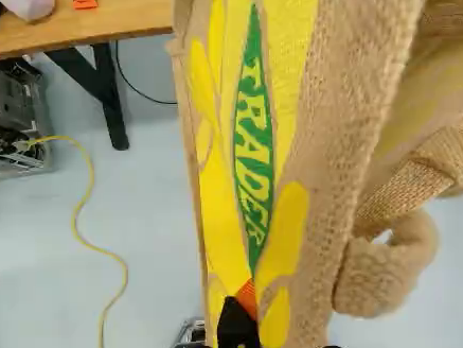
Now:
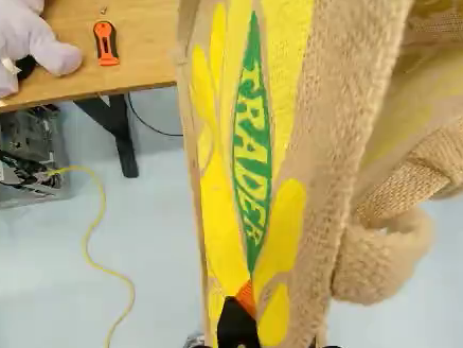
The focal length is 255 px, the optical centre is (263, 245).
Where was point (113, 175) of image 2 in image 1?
[102, 147]
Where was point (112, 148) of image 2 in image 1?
[99, 115]
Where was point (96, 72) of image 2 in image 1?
[72, 17]
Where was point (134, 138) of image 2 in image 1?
[122, 105]
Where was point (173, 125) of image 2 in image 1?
[165, 92]
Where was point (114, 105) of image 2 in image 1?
[101, 68]
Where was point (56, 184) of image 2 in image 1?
[39, 155]
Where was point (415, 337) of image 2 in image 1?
[417, 322]
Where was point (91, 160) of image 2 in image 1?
[76, 129]
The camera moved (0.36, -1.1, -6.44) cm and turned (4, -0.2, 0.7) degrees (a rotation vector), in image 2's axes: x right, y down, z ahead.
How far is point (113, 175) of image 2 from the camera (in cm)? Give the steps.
Same point in image 1: (102, 147)
Lens distortion: small
Without the rotation = (102, 147) rotated by (-4, 0.2, -0.7) degrees = (106, 169)
Disparity in x = 106 - 113 = -7 px, too small to triangulate
Depth ≈ 123.9 cm
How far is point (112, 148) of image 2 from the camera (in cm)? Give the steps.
Same point in image 1: (99, 115)
Lens distortion: small
Without the rotation = (99, 115) rotated by (-4, 0.2, -0.7) degrees = (104, 139)
Disparity in y = 139 - 148 = -9 px, too small to triangulate
Depth ≈ 123.6 cm
